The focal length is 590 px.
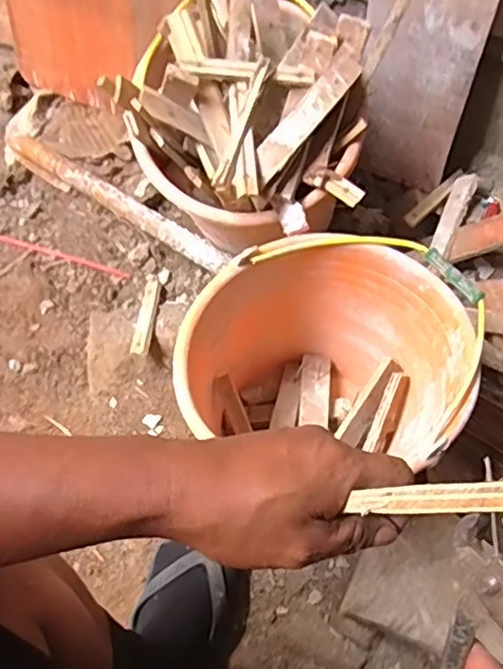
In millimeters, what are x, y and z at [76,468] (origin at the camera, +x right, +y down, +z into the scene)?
(-75, 59, 259)

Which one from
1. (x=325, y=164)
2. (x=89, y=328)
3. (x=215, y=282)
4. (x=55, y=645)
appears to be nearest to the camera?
(x=55, y=645)

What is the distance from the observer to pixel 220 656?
692 mm

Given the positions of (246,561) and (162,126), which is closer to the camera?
(246,561)

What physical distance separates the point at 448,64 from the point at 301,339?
0.43 meters

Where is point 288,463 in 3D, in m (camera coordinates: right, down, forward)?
(0.017, 0.060, 0.266)

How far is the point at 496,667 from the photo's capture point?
225 millimetres

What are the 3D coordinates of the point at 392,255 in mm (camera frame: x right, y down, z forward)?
(160, -86, 675)

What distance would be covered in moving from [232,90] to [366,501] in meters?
0.58

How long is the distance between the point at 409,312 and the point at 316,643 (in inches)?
16.76

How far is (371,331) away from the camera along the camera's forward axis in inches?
30.24

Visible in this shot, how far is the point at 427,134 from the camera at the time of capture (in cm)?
92.7

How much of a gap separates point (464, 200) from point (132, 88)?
0.51 m

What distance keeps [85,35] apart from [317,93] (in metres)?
0.47

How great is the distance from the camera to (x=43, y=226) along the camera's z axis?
101.6 cm

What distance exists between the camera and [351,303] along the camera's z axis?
74.7 centimetres

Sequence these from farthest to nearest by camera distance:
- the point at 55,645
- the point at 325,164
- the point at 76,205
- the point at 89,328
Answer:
the point at 76,205 > the point at 89,328 > the point at 325,164 > the point at 55,645

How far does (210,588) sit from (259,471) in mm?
473

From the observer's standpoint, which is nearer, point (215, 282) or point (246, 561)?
point (246, 561)

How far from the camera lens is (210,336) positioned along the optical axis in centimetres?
65.8

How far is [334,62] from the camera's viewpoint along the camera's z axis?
2.329ft

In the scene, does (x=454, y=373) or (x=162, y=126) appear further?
(x=162, y=126)

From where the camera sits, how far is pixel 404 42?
870 mm
